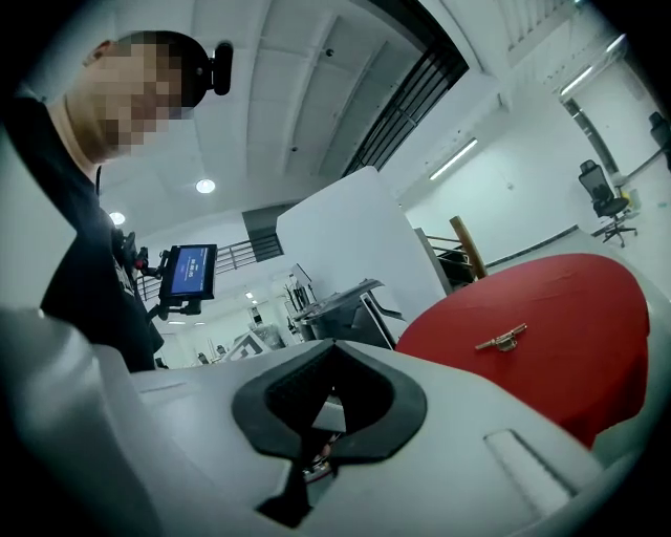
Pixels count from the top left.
closer to camera: pixel 454,147 or pixel 387,321? Answer: Pixel 387,321
Is pixel 370,257 in front of pixel 441,214, as seen from the camera? Answer: Yep
Ranking pixel 408,276 and pixel 337,238 by distance from the camera, which comes out farther? Answer: Pixel 337,238
What depth would a depth sensor at the camera report for pixel 404,222? Answer: 1.26 metres
